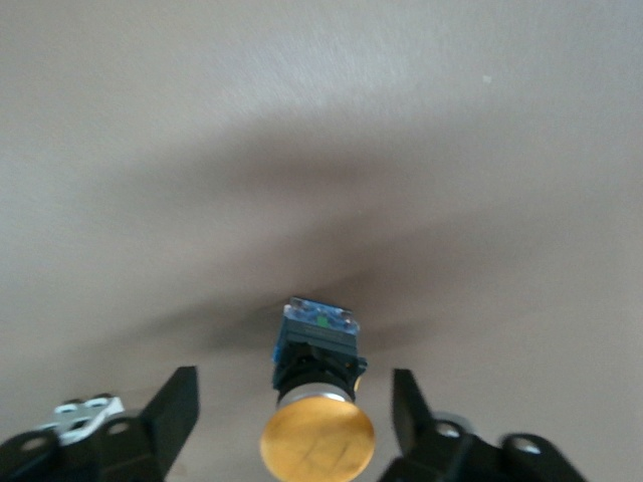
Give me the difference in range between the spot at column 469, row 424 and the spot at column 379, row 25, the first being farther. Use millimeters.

54

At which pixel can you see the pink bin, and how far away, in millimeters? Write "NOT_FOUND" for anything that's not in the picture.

NOT_FOUND

